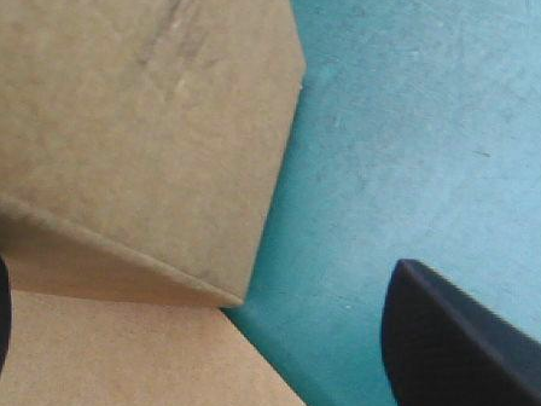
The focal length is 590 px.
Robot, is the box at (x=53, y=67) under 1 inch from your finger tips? no
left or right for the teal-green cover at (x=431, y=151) right
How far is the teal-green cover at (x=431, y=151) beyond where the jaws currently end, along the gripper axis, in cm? 11.6 centimetres
